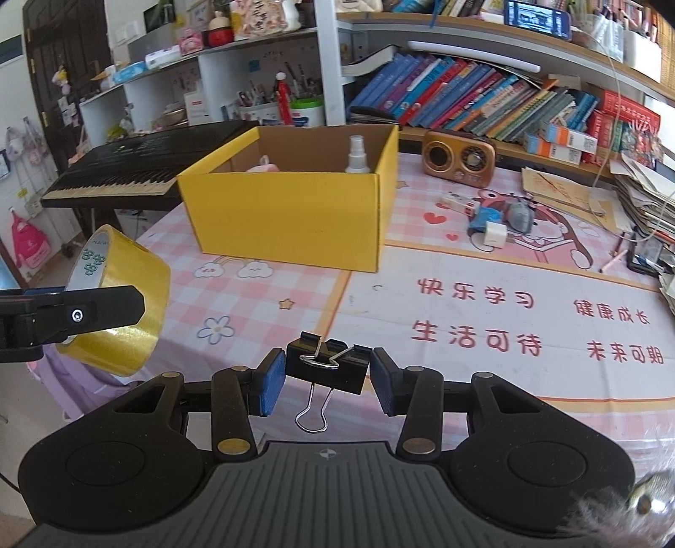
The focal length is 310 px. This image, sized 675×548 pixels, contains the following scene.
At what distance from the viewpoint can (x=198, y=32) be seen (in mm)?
659

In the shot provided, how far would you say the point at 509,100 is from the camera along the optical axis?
0.561 meters

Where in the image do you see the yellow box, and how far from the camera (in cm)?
(290,219), 33.5 cm

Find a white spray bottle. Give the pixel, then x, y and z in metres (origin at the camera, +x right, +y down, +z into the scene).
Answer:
[357, 157], at (0.041, -0.156, 0.380)

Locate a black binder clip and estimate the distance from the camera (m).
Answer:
(326, 368), 0.127 m

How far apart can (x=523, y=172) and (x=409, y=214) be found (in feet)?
1.110

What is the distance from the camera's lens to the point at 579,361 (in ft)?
0.758

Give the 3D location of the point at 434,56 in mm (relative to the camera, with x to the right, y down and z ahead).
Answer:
(255, -520, 566)

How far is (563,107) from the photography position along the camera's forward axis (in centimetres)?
50.4

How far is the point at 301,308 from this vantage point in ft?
1.058

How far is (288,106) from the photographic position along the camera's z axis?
759mm

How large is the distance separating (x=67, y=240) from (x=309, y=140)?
8.379 ft

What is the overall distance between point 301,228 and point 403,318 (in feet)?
0.472

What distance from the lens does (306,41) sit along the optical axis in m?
0.793

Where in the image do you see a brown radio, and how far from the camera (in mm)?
[460, 157], 494 mm

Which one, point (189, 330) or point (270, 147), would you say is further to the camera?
point (270, 147)

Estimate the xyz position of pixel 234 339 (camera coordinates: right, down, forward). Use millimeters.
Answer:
(-89, 58, 297)

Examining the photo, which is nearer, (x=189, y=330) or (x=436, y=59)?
(x=189, y=330)

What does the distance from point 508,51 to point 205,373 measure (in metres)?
0.924

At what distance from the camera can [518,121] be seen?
1.899 ft

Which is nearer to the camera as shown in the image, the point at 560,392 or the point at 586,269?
the point at 560,392
